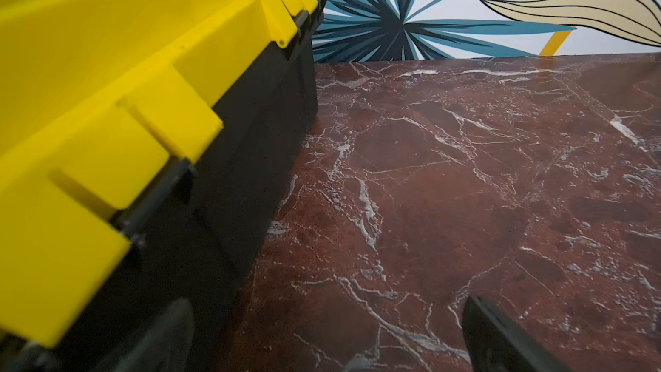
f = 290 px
- Estimate how far the yellow toolbox at (119, 62) sits to the left or right of the gripper tips. In millimeters, please. A rough figure will do.
= left by 69
- After a 50 millimeters push forward along its pointing axis, is the end effector still shy of the yellow toolbox at (119, 62)?
= No.
